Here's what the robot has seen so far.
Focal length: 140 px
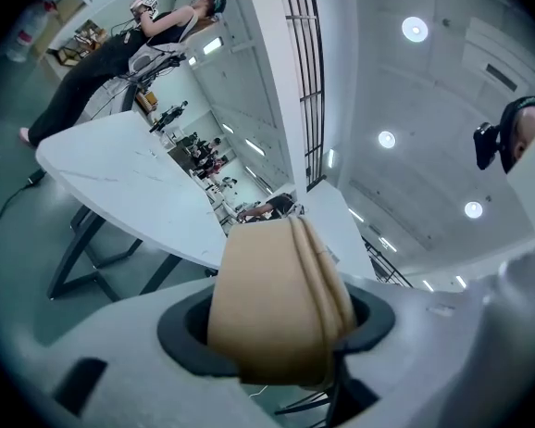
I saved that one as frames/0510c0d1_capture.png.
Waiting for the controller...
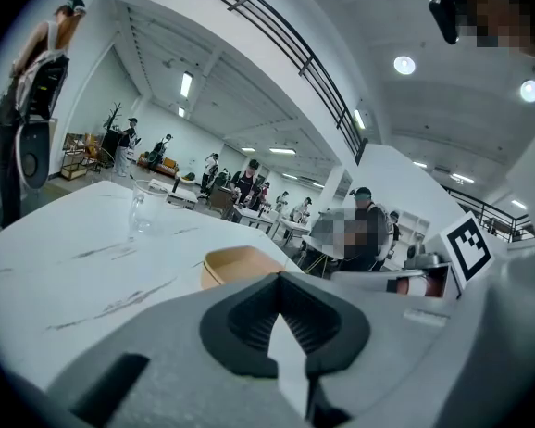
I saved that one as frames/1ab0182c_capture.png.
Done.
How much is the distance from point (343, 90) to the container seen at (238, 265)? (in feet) 15.2
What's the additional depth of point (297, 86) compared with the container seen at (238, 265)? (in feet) 4.6
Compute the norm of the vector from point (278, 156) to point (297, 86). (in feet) 11.1
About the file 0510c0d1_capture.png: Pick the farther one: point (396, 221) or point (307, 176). point (396, 221)
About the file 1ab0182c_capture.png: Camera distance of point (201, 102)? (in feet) 11.1
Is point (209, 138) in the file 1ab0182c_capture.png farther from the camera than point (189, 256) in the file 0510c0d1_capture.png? Yes.
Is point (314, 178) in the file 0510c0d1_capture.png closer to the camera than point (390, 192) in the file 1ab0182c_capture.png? No.
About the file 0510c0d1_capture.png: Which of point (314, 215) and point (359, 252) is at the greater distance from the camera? point (314, 215)
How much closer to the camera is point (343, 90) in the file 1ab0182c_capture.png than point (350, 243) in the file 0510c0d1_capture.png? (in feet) 4.0
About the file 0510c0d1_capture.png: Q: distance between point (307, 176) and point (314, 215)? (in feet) 4.5
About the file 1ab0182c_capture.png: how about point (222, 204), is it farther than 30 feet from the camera No.
